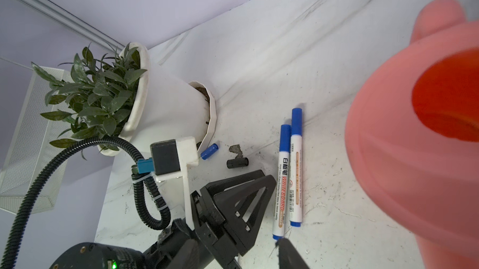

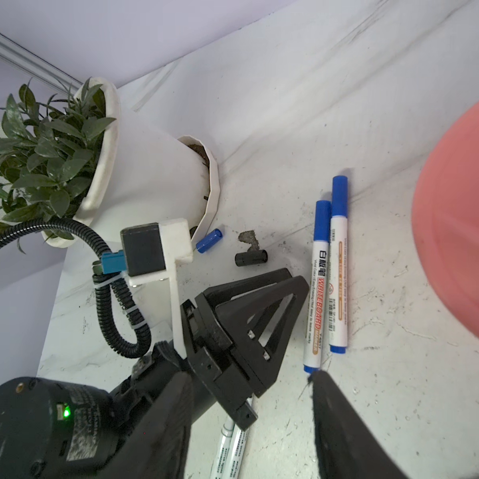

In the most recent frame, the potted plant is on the left.
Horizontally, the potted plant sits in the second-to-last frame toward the left.
